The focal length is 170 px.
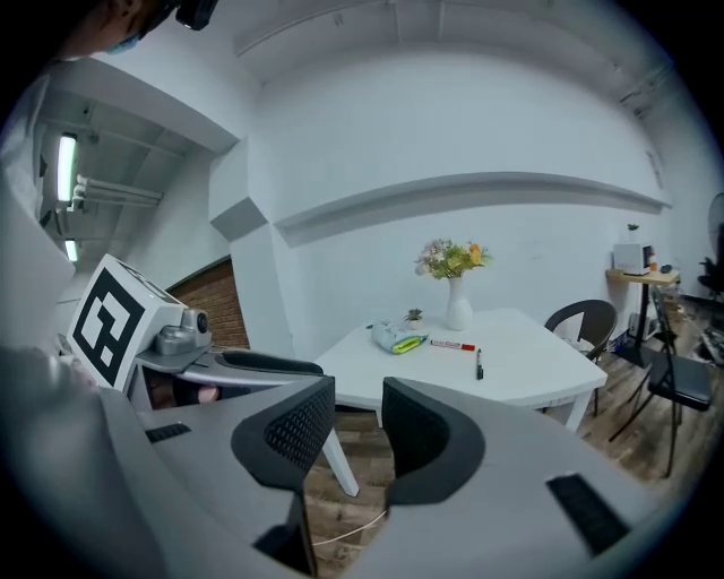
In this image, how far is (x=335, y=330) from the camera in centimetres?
112.2

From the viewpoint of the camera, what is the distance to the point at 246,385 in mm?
85

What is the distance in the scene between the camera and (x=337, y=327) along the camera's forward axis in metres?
1.116

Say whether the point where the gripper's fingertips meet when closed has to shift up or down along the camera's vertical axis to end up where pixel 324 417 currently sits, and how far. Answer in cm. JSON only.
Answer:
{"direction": "down", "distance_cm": 2.1}

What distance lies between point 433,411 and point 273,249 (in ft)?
3.552

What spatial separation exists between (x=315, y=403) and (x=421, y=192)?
3.716 ft

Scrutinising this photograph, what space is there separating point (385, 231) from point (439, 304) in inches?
21.62

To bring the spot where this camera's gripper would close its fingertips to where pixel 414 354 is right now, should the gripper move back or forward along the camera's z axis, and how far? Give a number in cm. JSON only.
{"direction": "forward", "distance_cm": 39.0}

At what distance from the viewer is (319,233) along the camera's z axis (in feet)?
3.473

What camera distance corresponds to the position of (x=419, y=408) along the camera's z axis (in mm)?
69

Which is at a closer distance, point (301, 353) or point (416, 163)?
point (416, 163)

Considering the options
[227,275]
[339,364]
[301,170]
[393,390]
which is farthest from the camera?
[227,275]

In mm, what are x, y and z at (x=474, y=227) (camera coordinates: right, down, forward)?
(689, -402, 868)

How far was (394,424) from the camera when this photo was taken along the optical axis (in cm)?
8.6

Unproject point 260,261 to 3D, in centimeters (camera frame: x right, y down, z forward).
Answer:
(-61.2, -20.7, 96.7)

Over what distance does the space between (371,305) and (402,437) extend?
3.205 feet

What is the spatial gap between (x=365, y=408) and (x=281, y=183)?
121.6 cm

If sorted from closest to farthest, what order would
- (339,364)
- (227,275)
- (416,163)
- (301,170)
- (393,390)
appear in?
(393,390)
(339,364)
(416,163)
(301,170)
(227,275)

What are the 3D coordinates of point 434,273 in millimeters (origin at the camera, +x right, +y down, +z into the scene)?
(265, -76, 565)

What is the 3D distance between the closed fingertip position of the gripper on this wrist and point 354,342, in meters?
0.614

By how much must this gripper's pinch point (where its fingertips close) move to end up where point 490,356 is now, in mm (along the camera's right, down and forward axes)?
(350, 109, 261)

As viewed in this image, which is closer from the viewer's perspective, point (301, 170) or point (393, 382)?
point (393, 382)

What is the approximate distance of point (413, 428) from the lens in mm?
70

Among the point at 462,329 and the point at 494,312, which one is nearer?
the point at 462,329

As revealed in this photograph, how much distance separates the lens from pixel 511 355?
1.104ft

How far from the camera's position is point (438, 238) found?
92.3 cm

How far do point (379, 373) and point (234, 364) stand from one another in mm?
381
